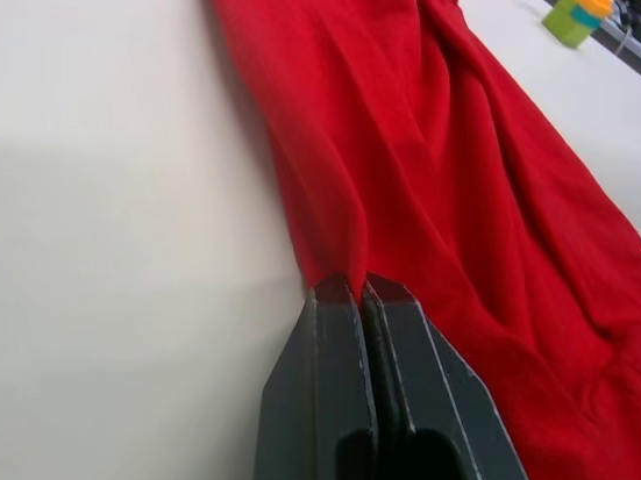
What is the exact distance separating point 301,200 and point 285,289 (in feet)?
0.07

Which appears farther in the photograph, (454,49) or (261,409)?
(454,49)

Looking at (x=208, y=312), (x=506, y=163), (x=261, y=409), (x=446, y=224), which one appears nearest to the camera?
(x=261, y=409)

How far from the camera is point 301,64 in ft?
0.46

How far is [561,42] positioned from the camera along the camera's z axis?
421 mm

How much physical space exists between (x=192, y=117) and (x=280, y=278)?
55 mm

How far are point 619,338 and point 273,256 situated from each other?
0.11 meters

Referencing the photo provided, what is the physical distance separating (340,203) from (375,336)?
4.0cm

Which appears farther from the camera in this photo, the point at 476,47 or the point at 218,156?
the point at 476,47

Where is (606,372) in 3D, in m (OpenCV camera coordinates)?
(0.080, 0.037, 0.129)

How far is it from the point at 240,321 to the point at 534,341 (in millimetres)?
78

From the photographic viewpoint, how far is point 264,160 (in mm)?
132

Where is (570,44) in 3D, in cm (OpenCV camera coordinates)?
(22.9, -17.9, 42.8)

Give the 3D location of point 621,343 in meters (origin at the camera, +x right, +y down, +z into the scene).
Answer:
(0.093, 0.032, 0.143)

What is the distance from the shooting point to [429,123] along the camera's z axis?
0.555 feet

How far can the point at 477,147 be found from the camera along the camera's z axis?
0.17 meters

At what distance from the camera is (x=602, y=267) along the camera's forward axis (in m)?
0.17

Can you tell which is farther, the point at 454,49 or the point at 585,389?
the point at 454,49

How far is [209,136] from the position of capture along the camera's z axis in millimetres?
126

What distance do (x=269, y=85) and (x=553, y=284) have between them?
0.358 feet

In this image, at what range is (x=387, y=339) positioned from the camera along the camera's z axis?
0.222ft

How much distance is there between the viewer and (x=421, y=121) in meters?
0.17

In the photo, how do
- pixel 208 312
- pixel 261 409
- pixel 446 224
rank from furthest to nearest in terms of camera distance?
pixel 446 224 → pixel 208 312 → pixel 261 409
